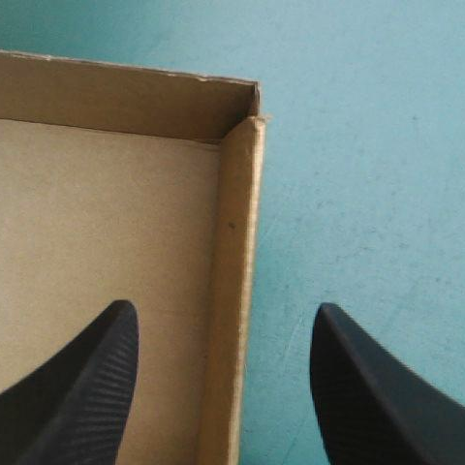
<question>which way to nudge the arm for the box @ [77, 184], left or right</question>
<answer>It's left for the box.</answer>
<question>4 inches forward along the gripper axis — would that still leave it short of the box? Write 1 for yes and 0 for no.</question>
<answer>1</answer>
